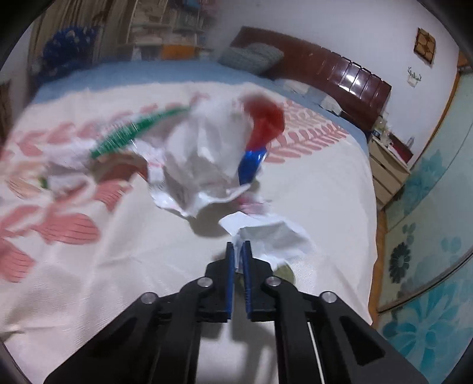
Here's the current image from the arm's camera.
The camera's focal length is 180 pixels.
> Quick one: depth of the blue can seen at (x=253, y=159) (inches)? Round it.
Maybe 6 inches.
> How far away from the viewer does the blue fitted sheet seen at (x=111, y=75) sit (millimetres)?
578 millimetres from the camera.
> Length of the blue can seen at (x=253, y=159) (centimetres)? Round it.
It measures roughly 3 centimetres.
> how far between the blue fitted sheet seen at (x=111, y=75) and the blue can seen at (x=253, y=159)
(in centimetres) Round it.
It's about 98 centimetres.
